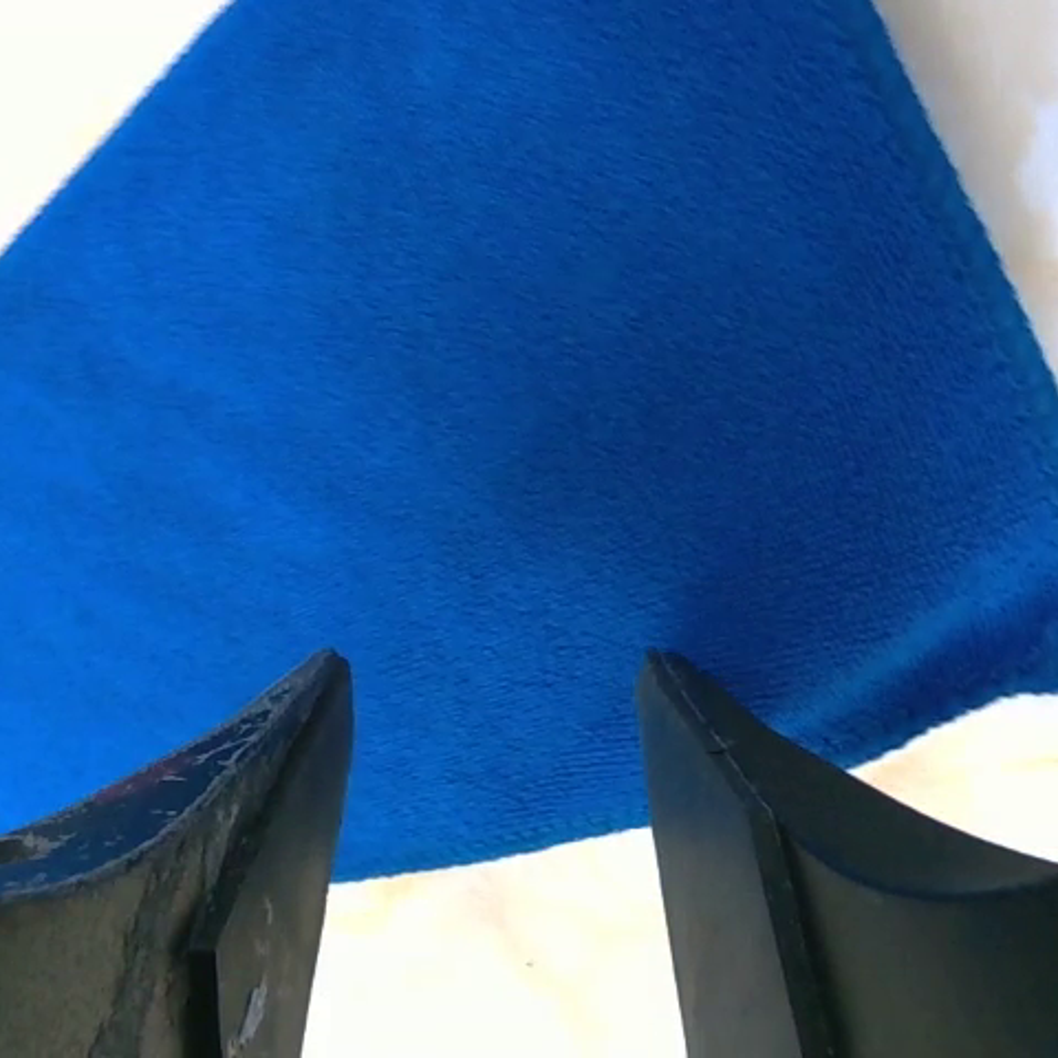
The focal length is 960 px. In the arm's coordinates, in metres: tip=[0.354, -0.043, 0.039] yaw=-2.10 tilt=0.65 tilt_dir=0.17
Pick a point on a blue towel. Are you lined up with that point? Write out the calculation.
Blue towel: at (488, 369)
Spot straight below the gripper: (557, 608)
Error right in the picture ≈ -0.012 m
Error up in the picture ≈ 0.042 m
Picture right, in the arm's axes = (cos(yaw), sin(yaw)) = (cos(-2.10), sin(-2.10)) = (-0.505, -0.863)
Picture up, in the arm's axes = (-sin(yaw), cos(yaw)) = (0.863, -0.505)
Move = error right × picture right + error up × picture up = -0.012 × (-0.505, -0.863) + 0.042 × (0.863, -0.505) = (0.042, -0.011) m
Goal = tip + move = (0.354, -0.043) + (0.042, -0.011) = (0.396, -0.054) m
Distance to move = √(0.042² + (-0.011)²) = 0.043 m
Lined up (within 0.02 m)? 0.043 ≥ 0.02, so no
